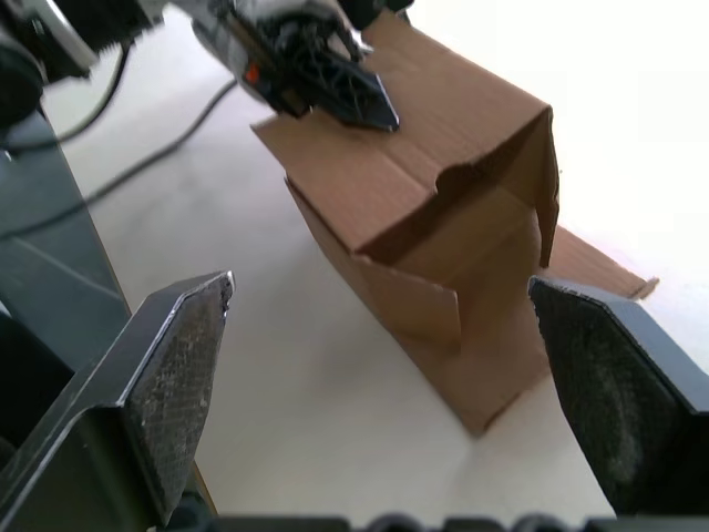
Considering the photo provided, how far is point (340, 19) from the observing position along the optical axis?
8.24 inches

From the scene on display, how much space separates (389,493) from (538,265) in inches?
5.39

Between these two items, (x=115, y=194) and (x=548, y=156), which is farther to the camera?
(x=115, y=194)

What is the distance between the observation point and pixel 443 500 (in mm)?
187

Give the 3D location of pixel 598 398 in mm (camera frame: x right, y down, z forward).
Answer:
(43, 23, 76)

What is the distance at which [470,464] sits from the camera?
192 millimetres

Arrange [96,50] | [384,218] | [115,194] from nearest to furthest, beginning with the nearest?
[384,218] → [96,50] → [115,194]

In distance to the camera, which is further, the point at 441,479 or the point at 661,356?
the point at 441,479

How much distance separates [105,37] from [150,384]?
0.269m

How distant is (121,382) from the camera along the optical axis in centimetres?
6.0

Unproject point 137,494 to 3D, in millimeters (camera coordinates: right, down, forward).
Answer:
(-32, 33, 63)

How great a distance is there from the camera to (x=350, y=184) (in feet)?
0.627

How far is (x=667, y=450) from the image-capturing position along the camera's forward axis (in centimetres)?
6.2

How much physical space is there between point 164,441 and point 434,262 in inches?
7.59

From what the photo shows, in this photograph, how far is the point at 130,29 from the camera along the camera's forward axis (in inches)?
10.10

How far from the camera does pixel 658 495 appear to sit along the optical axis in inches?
2.44

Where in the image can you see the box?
(421, 212)

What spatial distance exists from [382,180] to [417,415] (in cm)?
11.1
